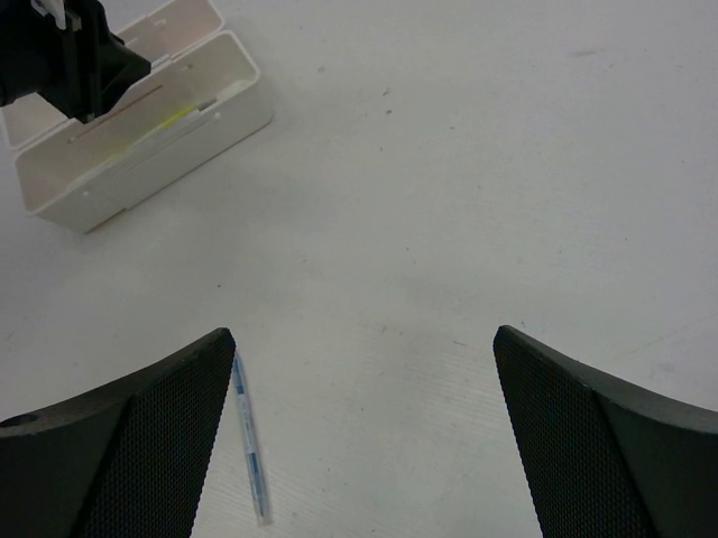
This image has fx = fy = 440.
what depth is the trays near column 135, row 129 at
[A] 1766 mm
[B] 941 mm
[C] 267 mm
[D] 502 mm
D
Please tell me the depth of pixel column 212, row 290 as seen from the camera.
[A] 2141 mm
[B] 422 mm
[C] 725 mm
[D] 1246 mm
B
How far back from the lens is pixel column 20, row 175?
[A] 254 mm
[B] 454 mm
B
